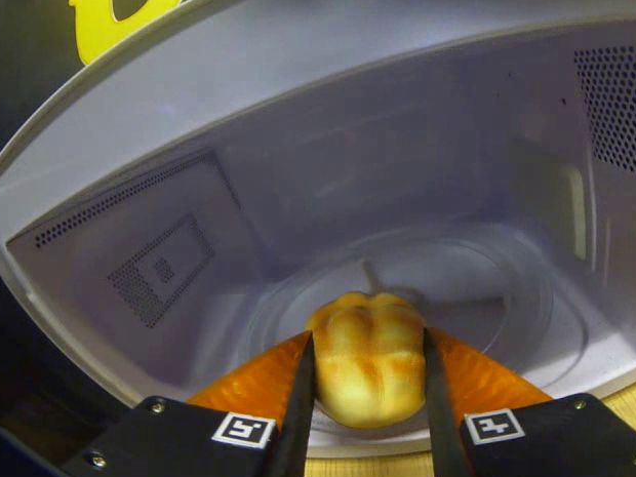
* **depth at the surface at (514,385):** 83 millimetres
* **distance from camera to the surface at (387,391):** 109 millimetres
* **excess range of the surface at (364,414) relative to the surface at (488,415):** 41 millimetres
* **the surface at (300,435) depth value:** 79 millimetres
